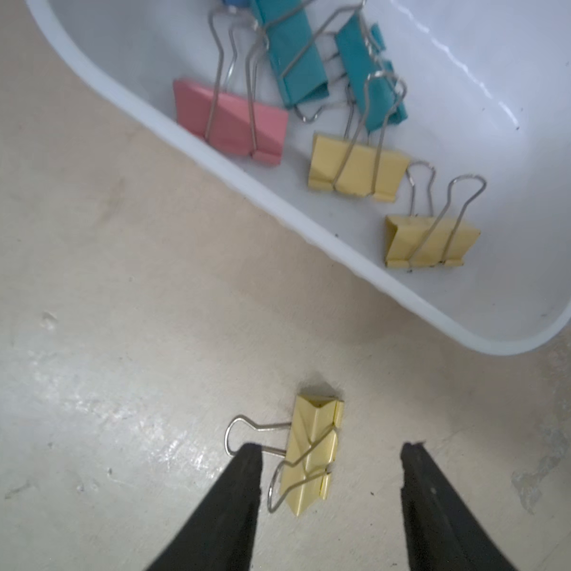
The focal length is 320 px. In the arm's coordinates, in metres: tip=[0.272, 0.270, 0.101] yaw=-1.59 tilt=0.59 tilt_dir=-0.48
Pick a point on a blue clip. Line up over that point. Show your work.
Blue clip: at (305, 82)
Going straight down, the gripper lands at: (289, 387)
Error right in the image ≈ 0.002 m
Error up in the image ≈ 0.153 m
Image right, in the arm's axes = (cos(yaw), sin(yaw)) = (cos(-1.59), sin(-1.59)) = (-0.019, -1.000)
Image up, in the arm's axes = (-sin(yaw), cos(yaw)) = (1.000, -0.019)
Move = error right * image right + error up * image up = 0.002 * (-0.019, -1.000) + 0.153 * (1.000, -0.019) = (0.153, -0.005) m
New position = tip + move = (0.272, 0.270) + (0.153, -0.005) = (0.425, 0.265) m
Length of the move = sqrt(0.153^2 + (-0.005)^2) = 0.153 m
Lined up before the move (within 0.02 m)? 0.153 >= 0.02, so no
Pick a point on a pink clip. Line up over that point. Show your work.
Pink clip: at (229, 137)
Going straight down, the gripper lands at: (289, 387)
Error right in the image ≈ -0.035 m
Error up in the image ≈ 0.121 m
Image right, in the arm's axes = (cos(yaw), sin(yaw)) = (cos(-1.59), sin(-1.59)) = (-0.019, -1.000)
Image up, in the arm's axes = (-sin(yaw), cos(yaw)) = (1.000, -0.019)
Move = error right * image right + error up * image up = -0.035 * (-0.019, -1.000) + 0.121 * (1.000, -0.019) = (0.122, 0.033) m
New position = tip + move = (0.272, 0.270) + (0.122, 0.033) = (0.394, 0.303) m
Length of the move = sqrt(0.122^2 + 0.033^2) = 0.126 m
Lined up before the move (within 0.02 m)? 0.126 >= 0.02, so no
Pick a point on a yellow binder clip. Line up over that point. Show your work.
Yellow binder clip: at (431, 241)
Going straight down, the gripper lands at: (289, 387)
Error right in the image ≈ 0.076 m
Error up in the image ≈ 0.077 m
Image right, in the arm's axes = (cos(yaw), sin(yaw)) = (cos(-1.59), sin(-1.59)) = (-0.019, -1.000)
Image up, in the arm's axes = (-sin(yaw), cos(yaw)) = (1.000, -0.019)
Move = error right * image right + error up * image up = 0.076 * (-0.019, -1.000) + 0.077 * (1.000, -0.019) = (0.076, -0.077) m
New position = tip + move = (0.272, 0.270) + (0.076, -0.077) = (0.348, 0.193) m
Length of the move = sqrt(0.076^2 + (-0.077)^2) = 0.108 m
Lined up before the move (within 0.02 m)? 0.108 >= 0.02, so no
